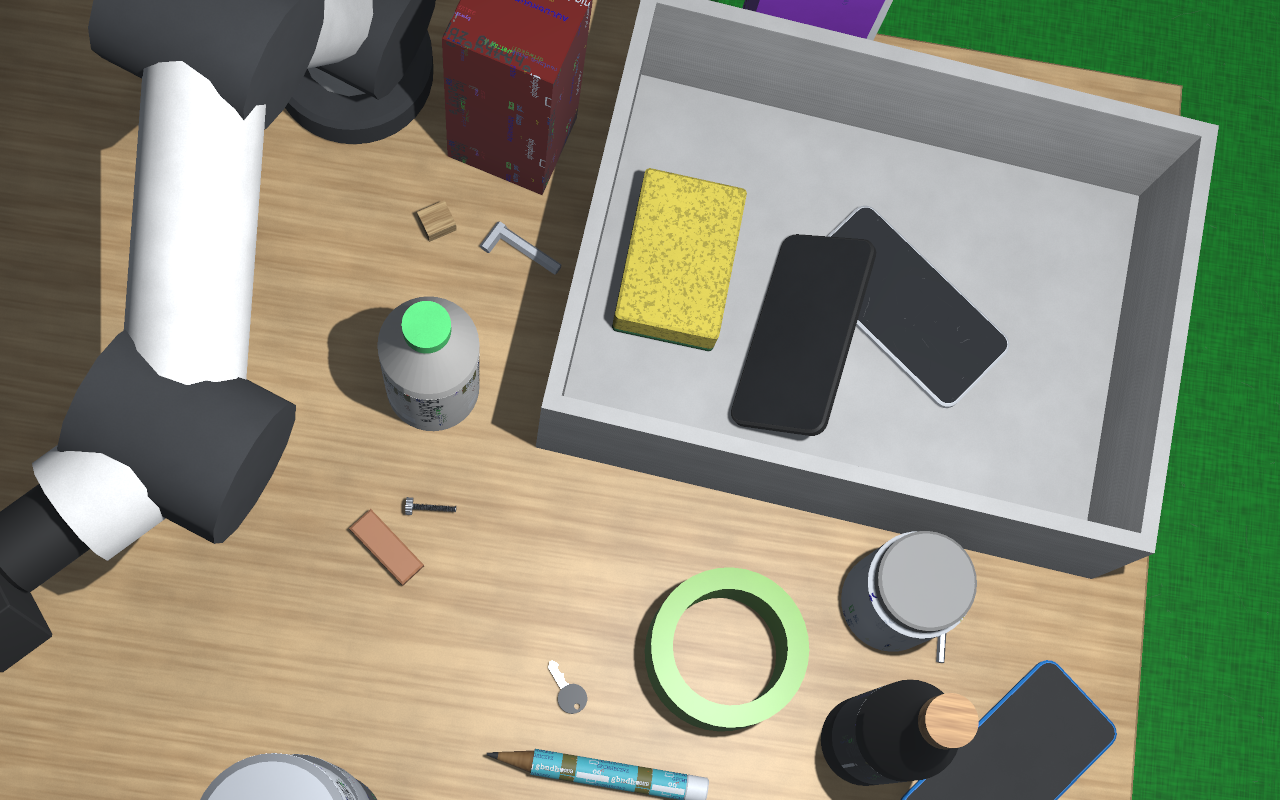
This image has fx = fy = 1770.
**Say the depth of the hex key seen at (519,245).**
126 cm

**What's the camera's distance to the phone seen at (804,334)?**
123 cm

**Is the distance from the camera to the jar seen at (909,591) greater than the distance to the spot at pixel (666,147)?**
No

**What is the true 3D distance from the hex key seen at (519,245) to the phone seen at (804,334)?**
21 cm

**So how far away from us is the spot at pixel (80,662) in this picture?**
117 cm

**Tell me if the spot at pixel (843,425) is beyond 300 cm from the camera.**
No

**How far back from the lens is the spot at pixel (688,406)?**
124 cm

